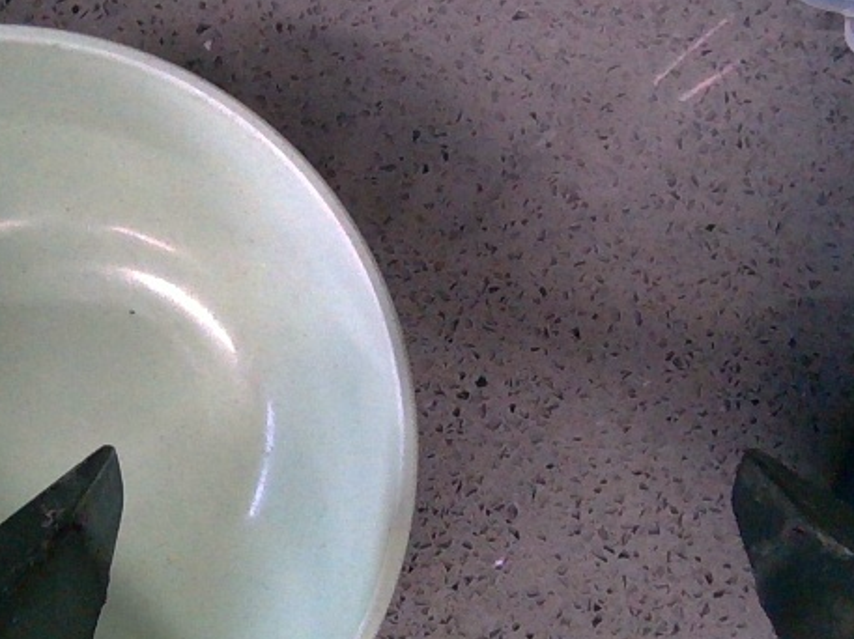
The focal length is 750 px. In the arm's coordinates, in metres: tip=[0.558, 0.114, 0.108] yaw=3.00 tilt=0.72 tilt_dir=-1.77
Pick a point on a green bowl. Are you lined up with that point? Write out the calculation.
Green bowl: at (36, 253)
Spot straight below the gripper: (396, 465)
Gap right in the image ≈ -0.074 m
Gap up in the image ≈ 0.043 m
Image right, in the arm's axes = (cos(yaw), sin(yaw)) = (cos(3.00), sin(3.00)) = (-0.990, 0.141)
Image up, in the arm's axes = (-sin(yaw), cos(yaw)) = (-0.141, -0.990)
Move = gap right · image right + gap up · image up = -0.074 · (-0.990, 0.141) + 0.043 · (-0.141, -0.990) = (0.067, -0.053) m
Goal = tip + move = (0.558, 0.114) + (0.067, -0.053) = (0.625, 0.061) m
Length of the move = √(0.067² + (-0.053)²) = 0.085 m
Lined up (within 0.02 m)? 0.085 ≥ 0.02, so no
